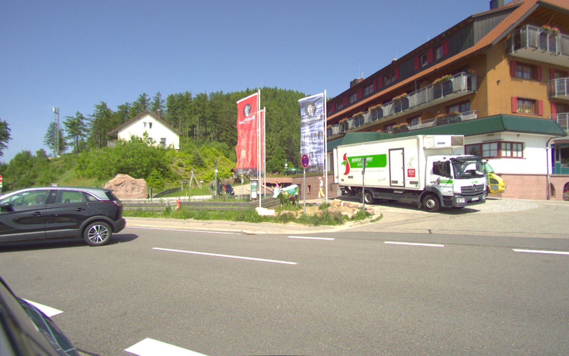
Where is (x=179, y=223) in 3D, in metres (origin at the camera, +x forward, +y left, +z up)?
(13.56, 4.60, -2.07)

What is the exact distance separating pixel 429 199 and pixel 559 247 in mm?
7095

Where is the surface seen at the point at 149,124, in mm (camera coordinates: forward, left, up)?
(53693, 23750, 9272)

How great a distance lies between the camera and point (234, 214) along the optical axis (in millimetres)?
14064

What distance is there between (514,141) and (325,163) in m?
17.1

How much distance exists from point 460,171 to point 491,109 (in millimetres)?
12172

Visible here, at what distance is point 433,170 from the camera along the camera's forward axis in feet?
45.8

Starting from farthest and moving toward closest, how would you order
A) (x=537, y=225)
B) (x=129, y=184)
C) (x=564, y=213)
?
(x=129, y=184) → (x=564, y=213) → (x=537, y=225)

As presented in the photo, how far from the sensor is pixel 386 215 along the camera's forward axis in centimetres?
1387

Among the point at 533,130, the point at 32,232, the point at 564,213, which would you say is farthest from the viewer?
the point at 533,130

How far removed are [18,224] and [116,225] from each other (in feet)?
6.84

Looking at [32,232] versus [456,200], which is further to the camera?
[456,200]

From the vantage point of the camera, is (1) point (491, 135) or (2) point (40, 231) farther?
(1) point (491, 135)

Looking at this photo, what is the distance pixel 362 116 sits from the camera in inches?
1541

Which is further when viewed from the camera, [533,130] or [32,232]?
[533,130]

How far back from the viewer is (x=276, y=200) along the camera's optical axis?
17.2 m

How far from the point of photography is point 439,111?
27365 mm

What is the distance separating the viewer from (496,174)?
18.8m

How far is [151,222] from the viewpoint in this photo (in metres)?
14.1

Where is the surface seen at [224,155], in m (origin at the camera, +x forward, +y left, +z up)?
(65.30, 12.26, 4.61)

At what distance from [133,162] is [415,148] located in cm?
2854

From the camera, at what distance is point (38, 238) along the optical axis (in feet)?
24.1

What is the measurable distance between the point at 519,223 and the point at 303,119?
1018 centimetres
